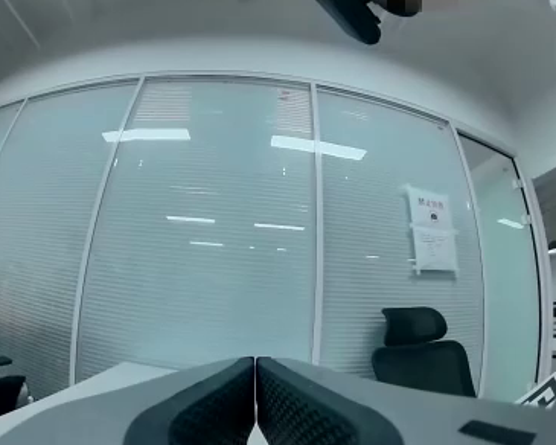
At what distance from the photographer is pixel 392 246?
4.028ft

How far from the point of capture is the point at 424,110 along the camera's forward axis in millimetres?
1669

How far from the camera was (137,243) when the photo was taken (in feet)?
3.28

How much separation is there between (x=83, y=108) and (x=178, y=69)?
74.6 cm

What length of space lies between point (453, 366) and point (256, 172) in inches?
57.08

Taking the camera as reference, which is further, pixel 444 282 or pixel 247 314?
pixel 444 282

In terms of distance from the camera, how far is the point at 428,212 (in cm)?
135.2

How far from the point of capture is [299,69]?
1.59 metres

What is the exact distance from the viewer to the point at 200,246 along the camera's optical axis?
1.05 metres

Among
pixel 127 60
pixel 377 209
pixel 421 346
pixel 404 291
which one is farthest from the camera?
pixel 127 60

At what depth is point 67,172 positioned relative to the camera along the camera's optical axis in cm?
106.8

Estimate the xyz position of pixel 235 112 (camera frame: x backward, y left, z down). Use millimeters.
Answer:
(-1358, 253, -691)

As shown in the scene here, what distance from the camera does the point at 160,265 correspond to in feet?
3.23

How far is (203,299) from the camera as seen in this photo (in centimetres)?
96.6

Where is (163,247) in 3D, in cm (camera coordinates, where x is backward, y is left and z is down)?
(-101.5, 54.6, 11.4)

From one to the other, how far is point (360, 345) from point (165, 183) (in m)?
1.29

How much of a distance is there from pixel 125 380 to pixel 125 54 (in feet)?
7.45

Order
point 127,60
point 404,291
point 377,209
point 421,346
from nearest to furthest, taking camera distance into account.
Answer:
point 421,346 < point 404,291 < point 377,209 < point 127,60

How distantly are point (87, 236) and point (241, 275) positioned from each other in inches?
33.00

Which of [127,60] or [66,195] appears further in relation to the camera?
[127,60]

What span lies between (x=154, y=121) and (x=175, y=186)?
513 mm

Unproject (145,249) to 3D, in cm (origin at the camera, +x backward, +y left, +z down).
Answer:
(-99.8, 63.9, 12.0)
